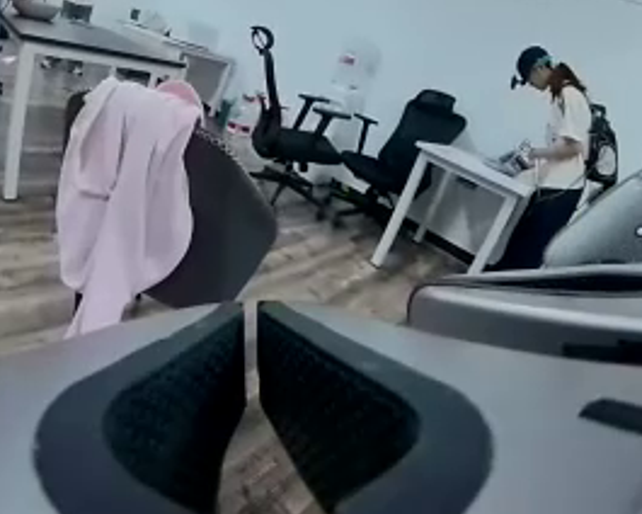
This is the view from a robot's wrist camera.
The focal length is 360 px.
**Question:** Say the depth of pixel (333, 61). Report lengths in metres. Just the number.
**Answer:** 2.84

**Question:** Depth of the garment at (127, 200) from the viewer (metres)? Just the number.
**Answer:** 0.44

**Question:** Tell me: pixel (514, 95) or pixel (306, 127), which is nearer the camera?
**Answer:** pixel (514, 95)

